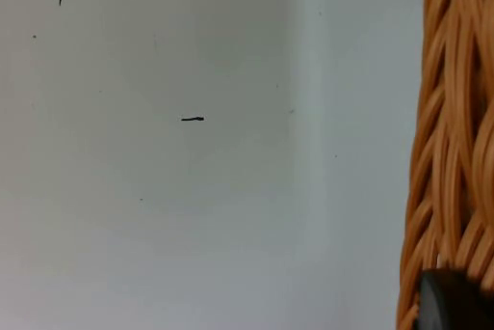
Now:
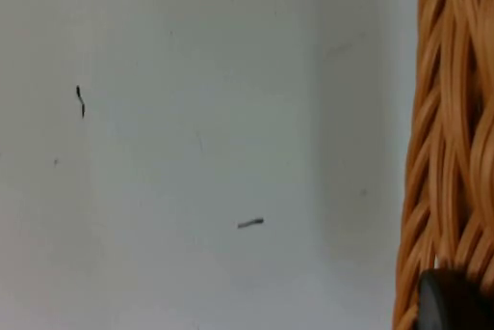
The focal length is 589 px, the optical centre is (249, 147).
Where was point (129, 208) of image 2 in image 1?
[91, 88]
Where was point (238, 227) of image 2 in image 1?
[182, 120]
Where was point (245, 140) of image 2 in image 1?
[193, 48]
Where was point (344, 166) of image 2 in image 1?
[276, 85]
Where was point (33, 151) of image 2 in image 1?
[17, 26]
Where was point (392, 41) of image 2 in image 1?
out of view
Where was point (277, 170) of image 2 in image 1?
[219, 78]
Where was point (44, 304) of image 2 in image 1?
[14, 155]
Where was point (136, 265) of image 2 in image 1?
[93, 137]
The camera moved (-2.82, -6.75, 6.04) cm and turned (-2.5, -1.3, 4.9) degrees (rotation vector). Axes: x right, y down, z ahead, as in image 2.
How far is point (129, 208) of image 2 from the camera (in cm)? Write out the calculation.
Match in image 1: (91, 88)
Lens distortion: small
With the camera's turn undone = (91, 88) rotated by (2.5, 1.3, -4.9) degrees = (99, 76)
Parallax in y = 76 − 208 = -132 px
Pixels from centre = 76 − 147 = -71 px
Depth = (focal length × move down − pixels from centre × move ahead) / parallax = (589 × (-6.75) − (-71) × 6.04) / (-132) = (-3975.75 − (-428.84)) / (-132) = -3546.91 / (-132) = 26.9 cm
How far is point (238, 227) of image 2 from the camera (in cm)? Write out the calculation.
Match in image 1: (182, 120)
Lens distortion: small
With the camera's turn undone = (182, 120) rotated by (2.5, 1.3, -4.9) degrees = (192, 100)
Parallax in y = 100 − 227 = -127 px
Pixels from centre = 100 − 147 = -47 px
Depth = (focal length × move down − pixels from centre × move ahead) / parallax = (589 × (-6.75) − (-47) × 6.04) / (-127) = (-3975.75 − (-283.88)) / (-127) = -3691.87 / (-127) = 29.1 cm
